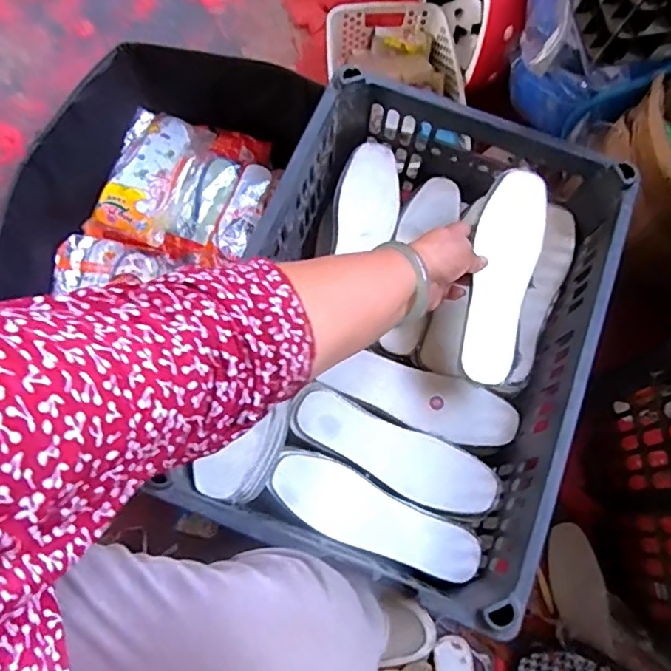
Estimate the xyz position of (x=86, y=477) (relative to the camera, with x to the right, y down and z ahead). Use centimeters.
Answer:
(-9.7, 5.6, 22.0)

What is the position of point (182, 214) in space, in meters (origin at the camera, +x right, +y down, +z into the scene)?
(-0.222, -0.176, 0.820)

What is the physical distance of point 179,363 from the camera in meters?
0.27

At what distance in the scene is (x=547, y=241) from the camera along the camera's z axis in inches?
26.23

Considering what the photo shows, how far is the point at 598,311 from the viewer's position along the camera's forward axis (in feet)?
1.79

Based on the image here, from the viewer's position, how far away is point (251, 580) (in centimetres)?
31.0

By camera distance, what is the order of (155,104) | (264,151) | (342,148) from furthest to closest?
(264,151)
(155,104)
(342,148)

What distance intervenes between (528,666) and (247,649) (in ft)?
1.81

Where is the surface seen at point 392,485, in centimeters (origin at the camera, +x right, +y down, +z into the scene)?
(6.0, 15.8, 59.4)

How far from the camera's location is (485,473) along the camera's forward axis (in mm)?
594

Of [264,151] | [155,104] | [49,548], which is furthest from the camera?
[264,151]

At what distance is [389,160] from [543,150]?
0.590 feet

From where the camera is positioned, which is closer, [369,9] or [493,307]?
[493,307]

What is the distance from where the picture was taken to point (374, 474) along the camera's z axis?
1.961 ft

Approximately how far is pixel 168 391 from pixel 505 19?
0.78 metres

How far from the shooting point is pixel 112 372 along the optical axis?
23.0 cm

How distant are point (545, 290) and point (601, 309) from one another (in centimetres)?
11.8

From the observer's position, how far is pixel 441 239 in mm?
513

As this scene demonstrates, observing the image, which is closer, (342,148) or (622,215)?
(622,215)

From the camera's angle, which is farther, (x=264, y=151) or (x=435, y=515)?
(x=264, y=151)

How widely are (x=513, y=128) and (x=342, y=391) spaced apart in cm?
34.0

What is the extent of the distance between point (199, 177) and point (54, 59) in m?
0.37

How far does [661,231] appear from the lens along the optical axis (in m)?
0.68
